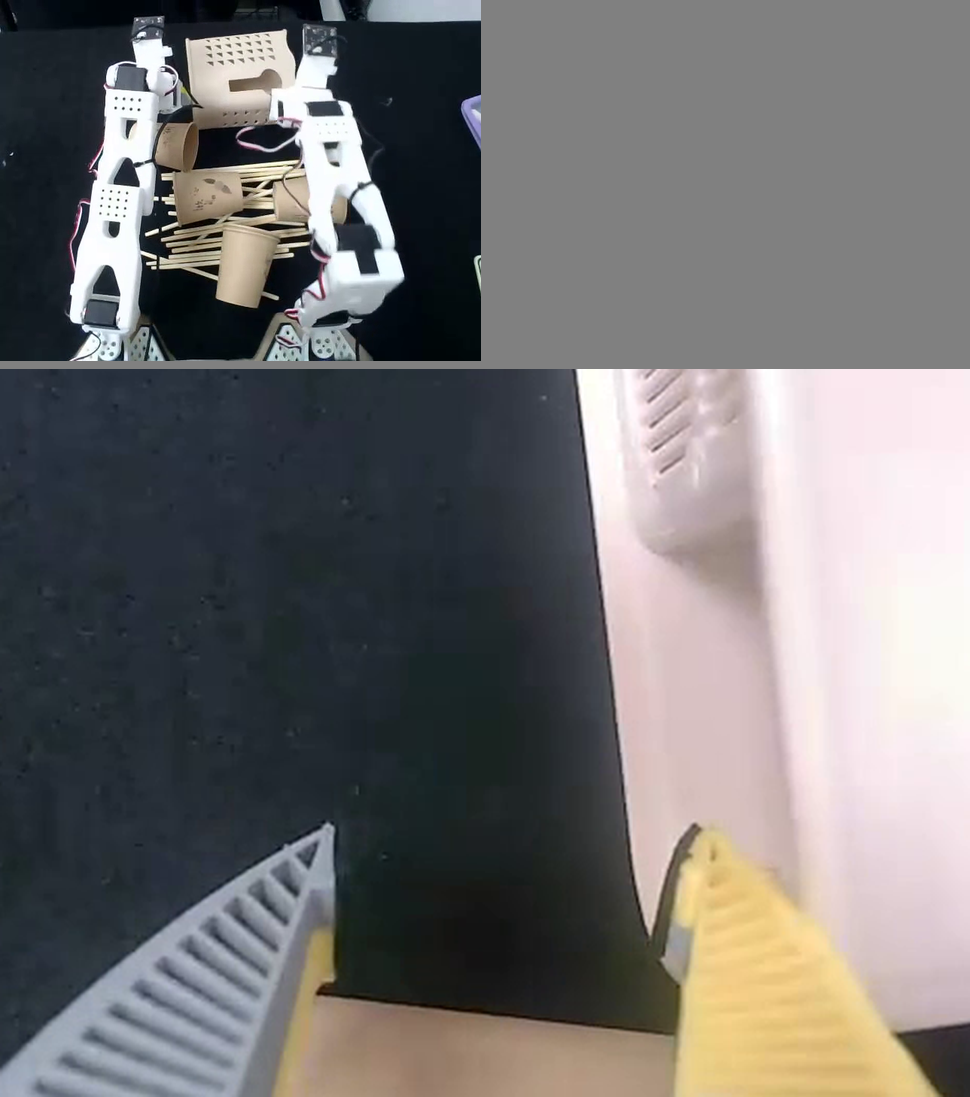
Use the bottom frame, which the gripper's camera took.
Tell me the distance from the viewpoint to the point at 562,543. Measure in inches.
approximately 6.9 inches

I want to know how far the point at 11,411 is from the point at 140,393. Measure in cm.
approximately 2.3 centimeters

